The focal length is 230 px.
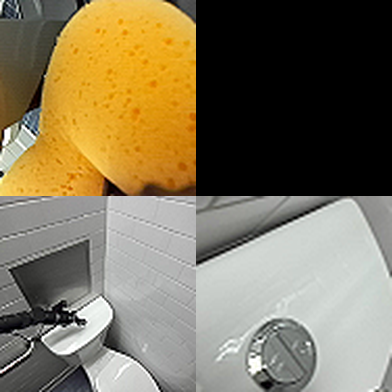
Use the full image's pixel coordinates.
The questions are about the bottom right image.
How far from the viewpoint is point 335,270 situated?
0.861 ft

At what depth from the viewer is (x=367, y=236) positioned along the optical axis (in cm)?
33.0

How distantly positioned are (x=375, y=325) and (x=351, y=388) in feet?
0.29

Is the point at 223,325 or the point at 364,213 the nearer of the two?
the point at 223,325

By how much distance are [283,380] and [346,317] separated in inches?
3.95

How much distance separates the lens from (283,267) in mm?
221

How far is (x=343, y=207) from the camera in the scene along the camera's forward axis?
320 mm

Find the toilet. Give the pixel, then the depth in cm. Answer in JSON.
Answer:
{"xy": [317, 265], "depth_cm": 24.8}

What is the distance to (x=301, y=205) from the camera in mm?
260

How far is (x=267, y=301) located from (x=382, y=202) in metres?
0.27

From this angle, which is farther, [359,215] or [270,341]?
[359,215]

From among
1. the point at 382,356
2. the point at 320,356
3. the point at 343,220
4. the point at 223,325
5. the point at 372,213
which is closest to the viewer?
the point at 223,325

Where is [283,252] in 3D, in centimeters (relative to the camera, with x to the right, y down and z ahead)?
(-0.9, -3.9, 22.8)

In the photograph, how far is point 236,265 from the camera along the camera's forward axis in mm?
195

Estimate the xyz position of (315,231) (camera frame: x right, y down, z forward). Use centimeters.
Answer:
(2.4, -6.9, 26.5)

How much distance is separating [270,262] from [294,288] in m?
0.03

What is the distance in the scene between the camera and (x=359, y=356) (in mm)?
236

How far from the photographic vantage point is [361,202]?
0.38 meters
